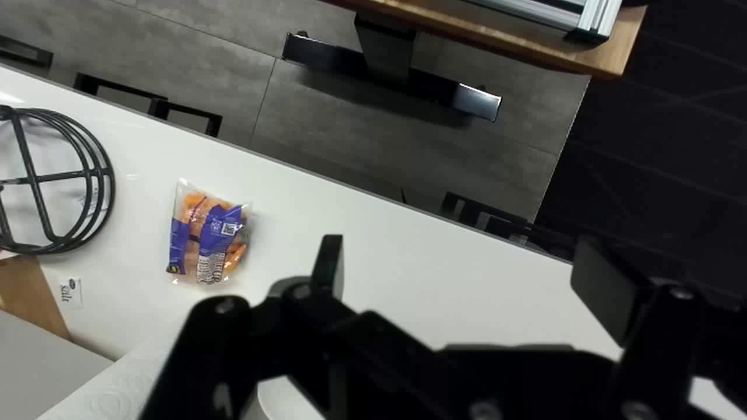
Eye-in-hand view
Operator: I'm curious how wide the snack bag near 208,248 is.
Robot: approximately 82 mm
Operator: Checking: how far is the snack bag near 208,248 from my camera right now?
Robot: approximately 457 mm
